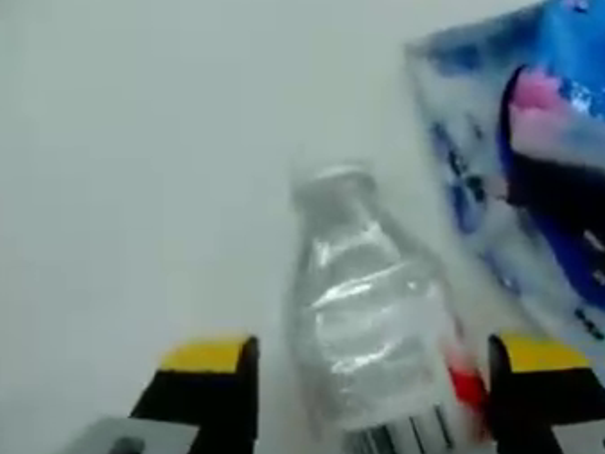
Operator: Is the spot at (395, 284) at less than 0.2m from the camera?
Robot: Yep
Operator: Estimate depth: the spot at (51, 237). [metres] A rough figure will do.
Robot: 0.20
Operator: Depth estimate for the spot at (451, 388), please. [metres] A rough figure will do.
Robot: 0.09
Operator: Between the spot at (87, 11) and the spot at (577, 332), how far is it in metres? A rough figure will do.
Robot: 0.44
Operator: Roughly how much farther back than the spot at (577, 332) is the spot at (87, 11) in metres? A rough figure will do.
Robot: 0.17
